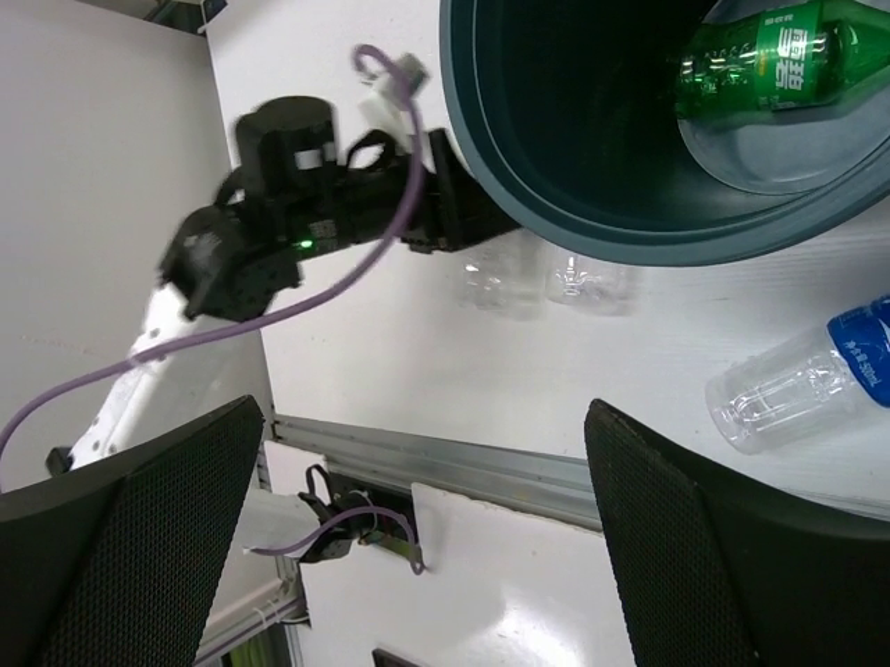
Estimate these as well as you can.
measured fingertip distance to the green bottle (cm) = 35.1
